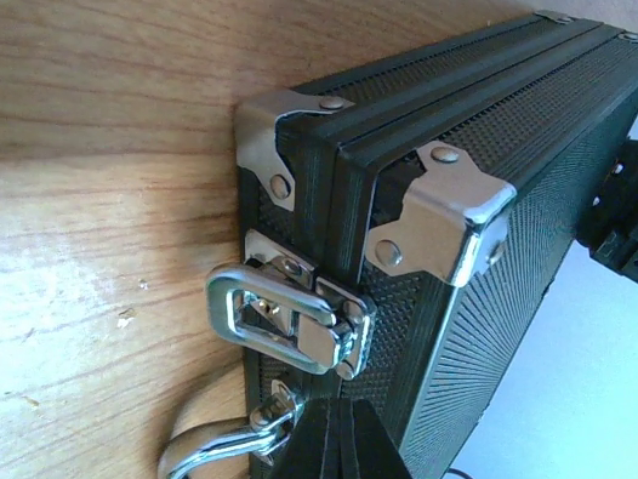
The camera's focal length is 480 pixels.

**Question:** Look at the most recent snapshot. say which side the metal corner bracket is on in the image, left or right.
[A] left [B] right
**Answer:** [B] right

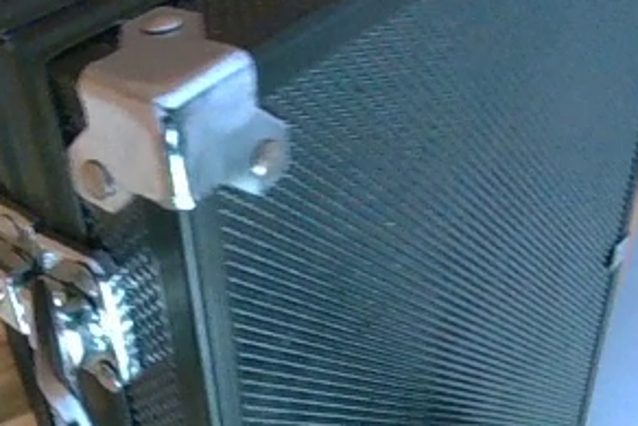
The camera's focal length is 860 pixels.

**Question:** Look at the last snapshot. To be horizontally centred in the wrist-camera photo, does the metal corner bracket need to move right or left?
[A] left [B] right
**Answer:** [B] right

